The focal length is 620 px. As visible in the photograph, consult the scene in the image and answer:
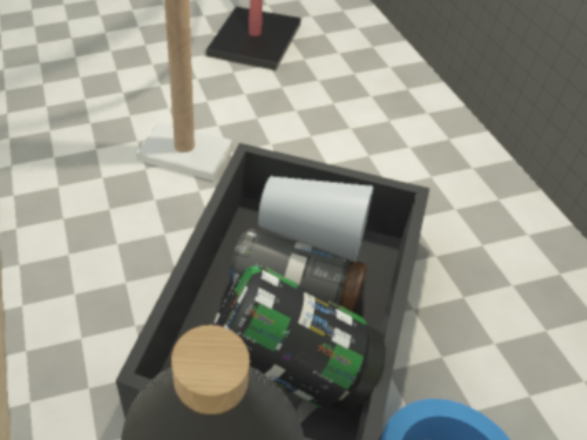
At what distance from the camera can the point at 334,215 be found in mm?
568

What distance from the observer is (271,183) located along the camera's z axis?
0.59m

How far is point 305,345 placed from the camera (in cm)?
48.5

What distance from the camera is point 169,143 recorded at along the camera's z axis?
2.477 ft

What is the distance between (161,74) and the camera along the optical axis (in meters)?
0.87

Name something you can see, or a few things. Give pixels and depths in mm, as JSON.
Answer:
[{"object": "cup", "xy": [316, 213], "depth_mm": 572}, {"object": "jar", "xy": [301, 266], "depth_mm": 591}]

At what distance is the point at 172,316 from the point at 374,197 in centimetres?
24.7

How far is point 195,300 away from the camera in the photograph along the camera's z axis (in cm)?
62.3

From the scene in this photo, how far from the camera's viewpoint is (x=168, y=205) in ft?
2.32

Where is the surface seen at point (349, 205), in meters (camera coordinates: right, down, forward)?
(0.047, -0.013, 0.568)

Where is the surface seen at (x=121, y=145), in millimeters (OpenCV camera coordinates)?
(-219, -96, 768)

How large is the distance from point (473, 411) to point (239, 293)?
0.672 feet

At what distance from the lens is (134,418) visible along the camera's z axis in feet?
0.95
